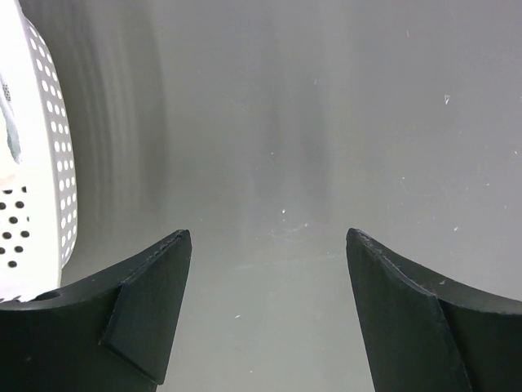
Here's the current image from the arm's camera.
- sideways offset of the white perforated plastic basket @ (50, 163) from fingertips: left 3.9 inches
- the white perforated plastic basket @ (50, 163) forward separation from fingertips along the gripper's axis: 0.8 inches
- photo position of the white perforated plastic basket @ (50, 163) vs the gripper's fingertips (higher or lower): higher
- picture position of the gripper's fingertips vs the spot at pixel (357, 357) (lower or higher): higher
